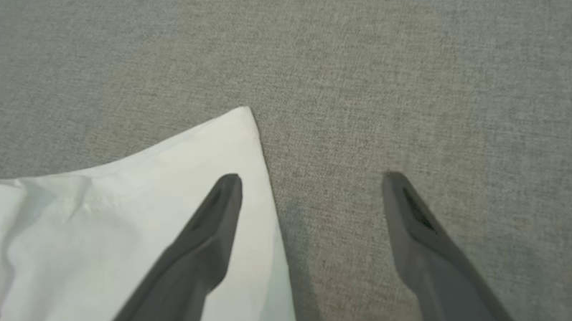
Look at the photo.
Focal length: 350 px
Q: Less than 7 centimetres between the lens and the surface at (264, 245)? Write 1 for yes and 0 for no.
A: 0
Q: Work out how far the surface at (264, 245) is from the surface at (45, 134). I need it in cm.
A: Around 13.8 centimetres
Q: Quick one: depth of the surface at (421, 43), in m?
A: Around 0.137 metres
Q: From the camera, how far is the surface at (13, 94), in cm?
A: Around 20.7 centimetres
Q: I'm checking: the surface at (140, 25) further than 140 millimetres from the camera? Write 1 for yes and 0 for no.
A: 1
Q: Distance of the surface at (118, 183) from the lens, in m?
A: Around 0.159 metres
